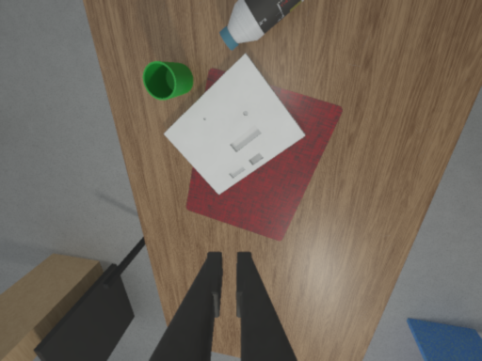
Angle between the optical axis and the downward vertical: 29 deg
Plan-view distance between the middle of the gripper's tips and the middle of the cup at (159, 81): 18 centimetres
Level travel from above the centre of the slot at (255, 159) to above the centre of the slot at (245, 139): 4 centimetres
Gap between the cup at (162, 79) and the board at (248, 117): 2 centimetres
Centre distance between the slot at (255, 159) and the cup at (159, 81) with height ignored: 20 centimetres
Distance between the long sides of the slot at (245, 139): 2 centimetres
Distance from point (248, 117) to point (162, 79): 16 centimetres
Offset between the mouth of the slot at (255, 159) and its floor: 1 centimetre
